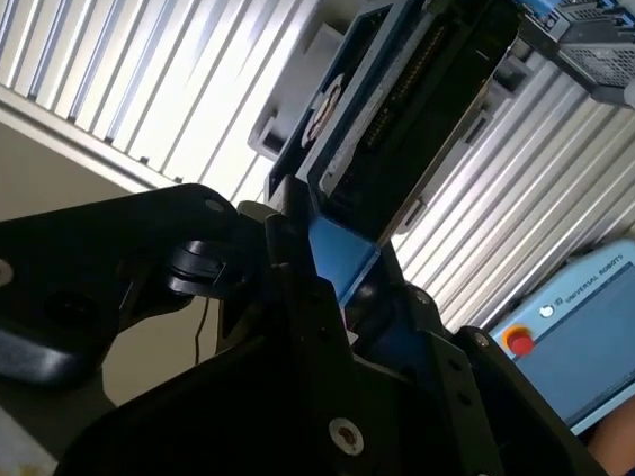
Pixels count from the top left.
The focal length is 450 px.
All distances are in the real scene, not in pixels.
As the crow flies, point (292, 9) to point (278, 20) is 1.6 cm.
The photo places point (278, 20) at a depth of 42.5 cm.
A straight line from point (430, 369) to point (609, 216) would be 54.5 cm long.
The estimated distance from point (571, 27) to point (392, 434) is 46.4 cm.
Between point (571, 27) and point (392, 434), the one lying at greater depth is point (571, 27).
The camera depth at point (609, 216) is 52.4 cm.
From where the picture was taken, point (377, 428) is about 6.8 cm away.
From the lens, point (430, 369) is about 8.9 cm away.
